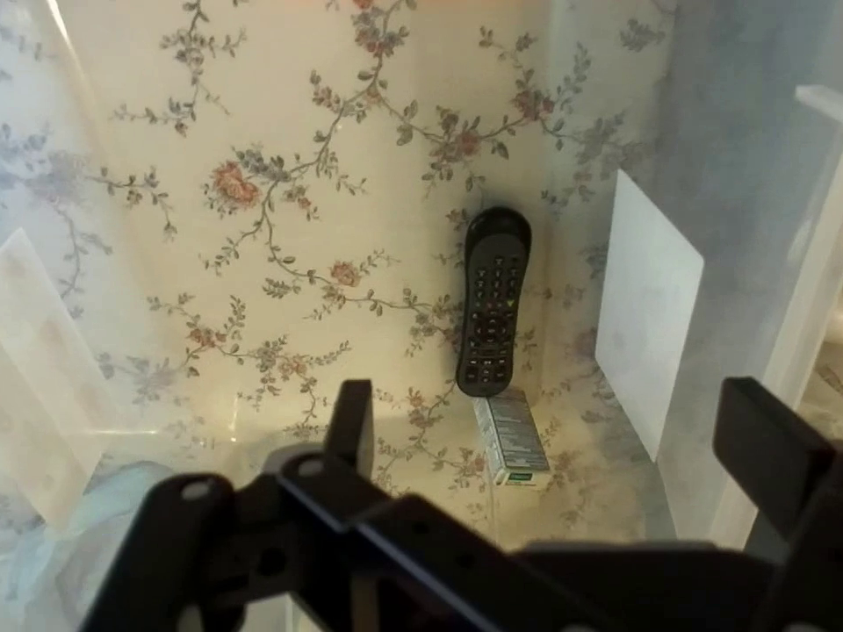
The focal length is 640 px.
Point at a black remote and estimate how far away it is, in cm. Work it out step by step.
Location: (497, 242)
Edges: (466, 298), (518, 306)
Size in pixels = √((518 − 466)² + (306 − 298)²) = 53 px
Real size ≈ 4.3 cm
Distance from the camera = focal length × real size / size in pixels = 640 × 4.3 / 53 = 51.9 cm
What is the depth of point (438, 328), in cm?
57.2
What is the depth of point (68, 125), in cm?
43.5
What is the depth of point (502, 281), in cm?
50.8
